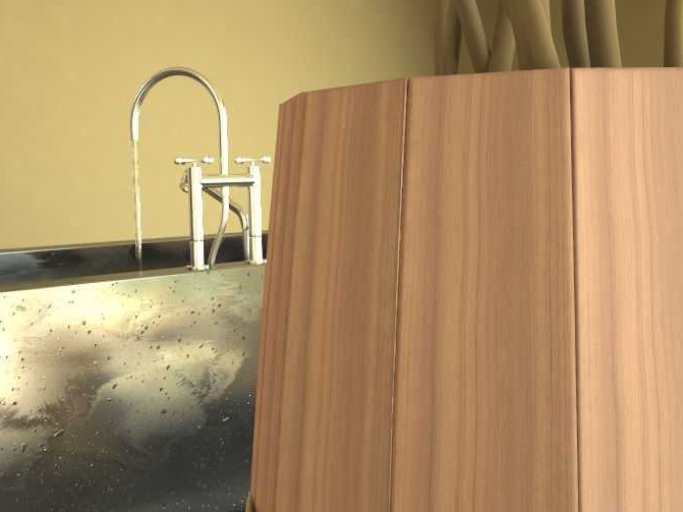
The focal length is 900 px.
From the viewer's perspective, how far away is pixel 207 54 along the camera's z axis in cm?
590

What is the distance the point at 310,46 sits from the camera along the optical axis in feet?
21.3

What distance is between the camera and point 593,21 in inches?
13.1

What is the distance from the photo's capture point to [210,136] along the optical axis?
19.5 ft

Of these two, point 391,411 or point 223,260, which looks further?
point 223,260

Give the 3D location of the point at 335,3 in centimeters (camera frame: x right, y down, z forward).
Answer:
(-5, -186, 663)

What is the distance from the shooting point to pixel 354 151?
0.29 meters

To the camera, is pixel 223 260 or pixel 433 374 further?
pixel 223 260

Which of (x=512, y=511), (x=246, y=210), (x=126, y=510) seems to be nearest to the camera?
(x=512, y=511)

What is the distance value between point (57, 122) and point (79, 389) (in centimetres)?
378

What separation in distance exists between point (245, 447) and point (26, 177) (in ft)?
11.7

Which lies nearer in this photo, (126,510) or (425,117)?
(425,117)

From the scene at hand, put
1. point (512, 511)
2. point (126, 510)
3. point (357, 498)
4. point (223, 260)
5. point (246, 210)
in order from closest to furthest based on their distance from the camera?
point (512, 511) → point (357, 498) → point (126, 510) → point (223, 260) → point (246, 210)

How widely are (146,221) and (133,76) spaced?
2.96ft

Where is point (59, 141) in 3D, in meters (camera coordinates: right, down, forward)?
(-1.66, -0.67, 5.24)

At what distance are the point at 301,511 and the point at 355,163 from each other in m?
0.12

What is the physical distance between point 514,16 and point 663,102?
0.19 feet

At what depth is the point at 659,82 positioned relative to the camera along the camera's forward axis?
26 cm

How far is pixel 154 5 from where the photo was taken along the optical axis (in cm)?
562

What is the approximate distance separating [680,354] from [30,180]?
5.24 metres

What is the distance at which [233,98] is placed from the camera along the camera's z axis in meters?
6.06

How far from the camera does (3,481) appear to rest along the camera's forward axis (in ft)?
5.52

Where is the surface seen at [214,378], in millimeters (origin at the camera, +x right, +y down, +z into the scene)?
(-283, 271, 1997)
